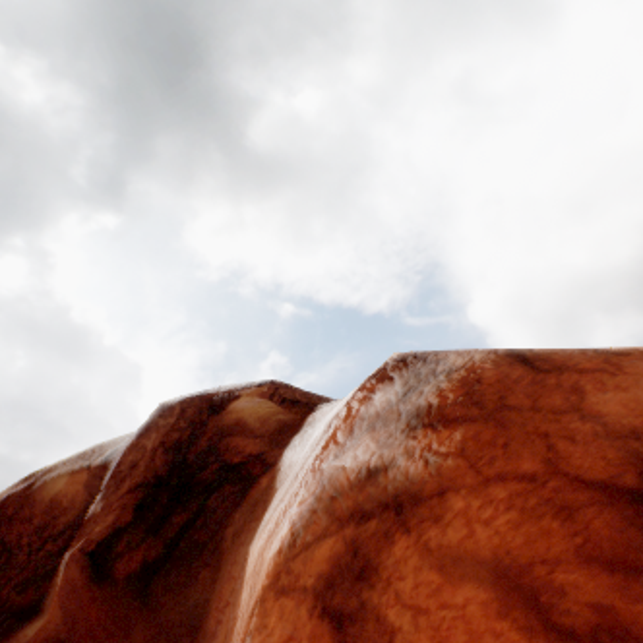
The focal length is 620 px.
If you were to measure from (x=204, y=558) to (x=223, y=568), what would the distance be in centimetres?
51

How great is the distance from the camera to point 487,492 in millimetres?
3240

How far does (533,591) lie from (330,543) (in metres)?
1.31

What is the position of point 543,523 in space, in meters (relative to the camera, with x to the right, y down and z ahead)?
(1.10, 1.02, 2.96)

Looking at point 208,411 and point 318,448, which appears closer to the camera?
point 318,448

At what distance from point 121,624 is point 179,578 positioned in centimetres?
74

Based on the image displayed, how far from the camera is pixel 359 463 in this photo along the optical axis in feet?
13.3

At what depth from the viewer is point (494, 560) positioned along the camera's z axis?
2.90 metres

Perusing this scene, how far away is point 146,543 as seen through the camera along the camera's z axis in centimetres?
702

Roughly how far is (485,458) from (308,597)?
51.1 inches

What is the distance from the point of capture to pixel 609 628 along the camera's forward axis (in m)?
2.38

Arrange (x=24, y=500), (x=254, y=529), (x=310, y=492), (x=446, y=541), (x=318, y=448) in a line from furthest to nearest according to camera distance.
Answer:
(x=24, y=500) → (x=254, y=529) → (x=318, y=448) → (x=310, y=492) → (x=446, y=541)

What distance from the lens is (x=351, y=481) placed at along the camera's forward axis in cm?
394

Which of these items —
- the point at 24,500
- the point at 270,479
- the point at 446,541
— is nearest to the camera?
the point at 446,541

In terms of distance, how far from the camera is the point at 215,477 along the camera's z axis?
24.1 feet

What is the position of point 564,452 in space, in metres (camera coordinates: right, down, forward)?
(1.39, 0.78, 3.47)

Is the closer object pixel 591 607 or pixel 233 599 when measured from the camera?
pixel 591 607

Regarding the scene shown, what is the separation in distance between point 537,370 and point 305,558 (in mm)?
2053

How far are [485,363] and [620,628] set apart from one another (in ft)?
7.60

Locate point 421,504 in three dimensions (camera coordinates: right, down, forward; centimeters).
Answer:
(56, 106, 339)

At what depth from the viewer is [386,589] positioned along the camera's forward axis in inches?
122

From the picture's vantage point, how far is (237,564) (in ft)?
17.8

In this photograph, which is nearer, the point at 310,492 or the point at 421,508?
the point at 421,508
